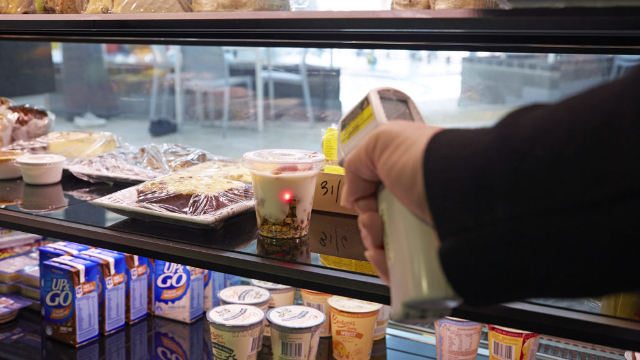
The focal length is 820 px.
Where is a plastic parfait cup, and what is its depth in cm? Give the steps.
Pixel: (284, 189)
Opposite edges: (284, 149), (284, 237)
Apparent size = 237 - 149 = 88 px
Physical size ≈ 9.6 cm
Depth = focal length * physical size / apparent size = 820 * 9.6 / 88 = 89.5 cm
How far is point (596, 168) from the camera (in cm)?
60.9
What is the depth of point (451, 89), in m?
1.282
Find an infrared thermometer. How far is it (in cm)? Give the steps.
Pixel: (399, 222)
Opposite edges: (369, 94), (428, 320)
Apparent size = sqrt((428 - 369)^2 + (320 - 94)^2) = 234 px
Physical size ≈ 19.0 cm
Depth = focal length * physical size / apparent size = 820 * 19.0 / 234 = 66.6 cm
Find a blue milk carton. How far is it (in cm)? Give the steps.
Pixel: (70, 300)
Opposite edges: (67, 255), (75, 345)
Apparent size = sqrt((75 - 67)^2 + (345 - 255)^2) = 90 px
Physical size ≈ 12.2 cm
Depth = focal length * physical size / apparent size = 820 * 12.2 / 90 = 111.2 cm
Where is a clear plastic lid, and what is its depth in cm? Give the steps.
Pixel: (284, 160)
Opposite edges: (242, 160), (324, 160)
Apparent size = 324 - 242 = 82 px
Physical size ≈ 8.8 cm
Depth = focal length * physical size / apparent size = 820 * 8.8 / 82 = 88.0 cm
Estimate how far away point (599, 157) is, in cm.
60.7
